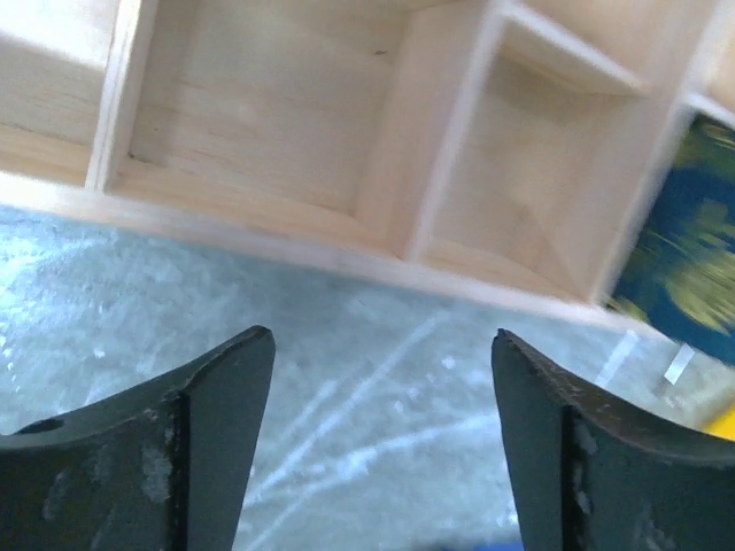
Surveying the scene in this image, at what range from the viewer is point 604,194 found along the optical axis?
0.176m

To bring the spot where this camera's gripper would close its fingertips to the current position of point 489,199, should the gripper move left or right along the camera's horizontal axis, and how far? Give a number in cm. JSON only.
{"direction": "right", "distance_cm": 4.6}

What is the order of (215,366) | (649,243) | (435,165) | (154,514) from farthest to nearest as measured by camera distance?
(649,243) > (435,165) > (215,366) > (154,514)

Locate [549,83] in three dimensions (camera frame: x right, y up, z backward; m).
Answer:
(0.071, 0.075, -0.188)

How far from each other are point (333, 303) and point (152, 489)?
0.384ft

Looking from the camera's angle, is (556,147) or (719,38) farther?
(556,147)

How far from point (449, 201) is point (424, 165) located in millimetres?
55

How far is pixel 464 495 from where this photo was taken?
26.0cm

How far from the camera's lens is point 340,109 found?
6.54 inches

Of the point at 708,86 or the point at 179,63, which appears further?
the point at 708,86

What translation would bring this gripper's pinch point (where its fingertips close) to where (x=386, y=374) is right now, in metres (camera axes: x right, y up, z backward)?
(0.004, -0.024, -0.064)

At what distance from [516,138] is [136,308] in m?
0.152

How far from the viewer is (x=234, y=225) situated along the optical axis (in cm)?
11.9

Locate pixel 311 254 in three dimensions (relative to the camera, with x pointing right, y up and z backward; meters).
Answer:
(-0.014, 0.005, -0.128)

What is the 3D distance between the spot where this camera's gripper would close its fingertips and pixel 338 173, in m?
0.061

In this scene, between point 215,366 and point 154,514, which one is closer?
point 154,514

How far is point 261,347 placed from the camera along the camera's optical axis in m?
0.140

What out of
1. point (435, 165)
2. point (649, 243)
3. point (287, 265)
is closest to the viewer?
point (435, 165)

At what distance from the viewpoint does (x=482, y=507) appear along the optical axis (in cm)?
26.8

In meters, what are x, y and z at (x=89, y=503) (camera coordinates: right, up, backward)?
(-0.036, -0.029, -0.065)

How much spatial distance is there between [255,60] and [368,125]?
41mm

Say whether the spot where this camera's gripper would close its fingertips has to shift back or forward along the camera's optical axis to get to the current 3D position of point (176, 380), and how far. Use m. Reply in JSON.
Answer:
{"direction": "back", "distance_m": 0.049}

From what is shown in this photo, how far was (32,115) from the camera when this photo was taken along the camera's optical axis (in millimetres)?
141

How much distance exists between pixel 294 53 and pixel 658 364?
10.22 inches

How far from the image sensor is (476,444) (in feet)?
0.815

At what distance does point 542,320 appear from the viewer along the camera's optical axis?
0.235 meters
